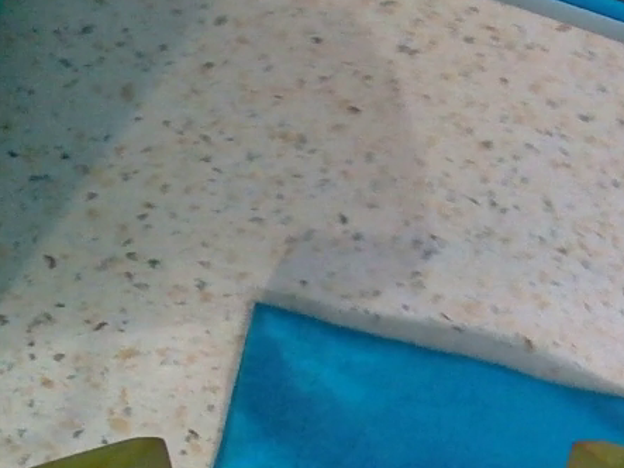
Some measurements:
I'd like the distance from the camera to the point at 321,334. Answer in centimetres.
15cm.
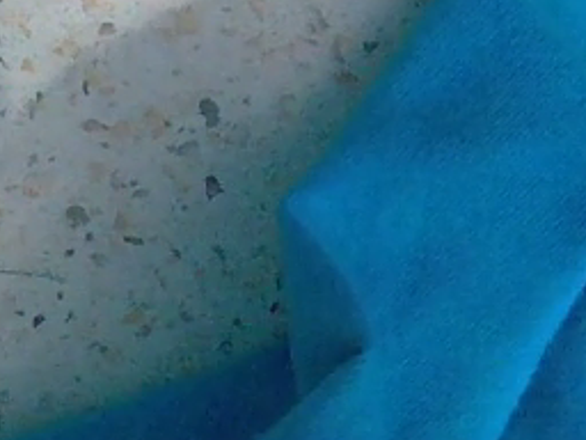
I'd like the distance from the camera to the point at 491,58. Answer in centimetres.
14cm.
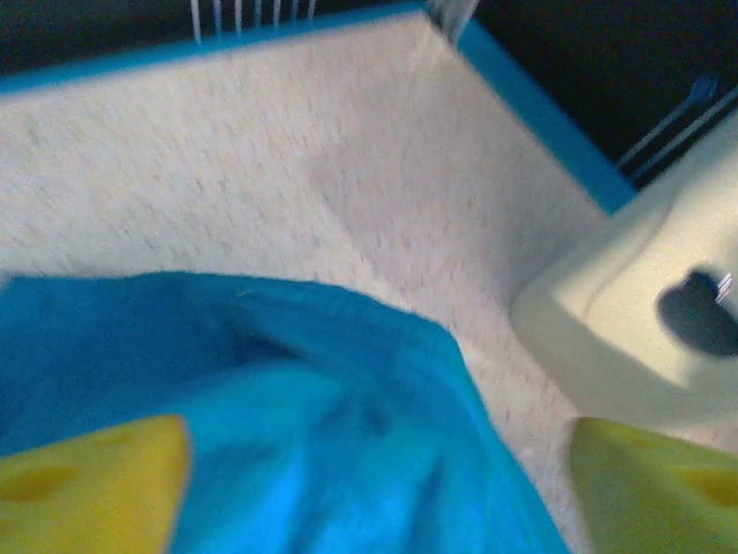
I'd like the distance from the camera to the point at 584,187. Answer in centimetres.
41cm.
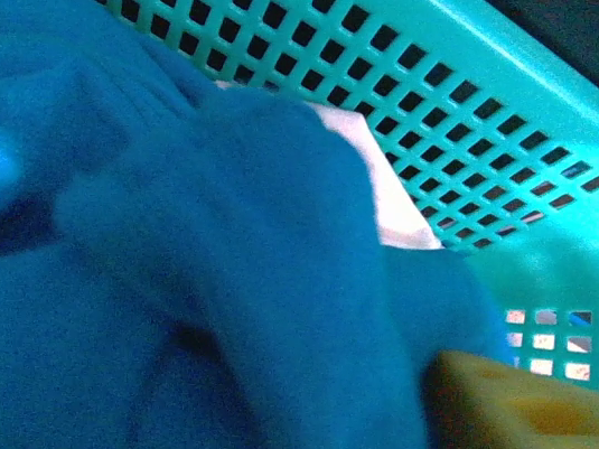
I'd like the distance from the camera to the point at 180,381. Answer in centimetres.
7cm.
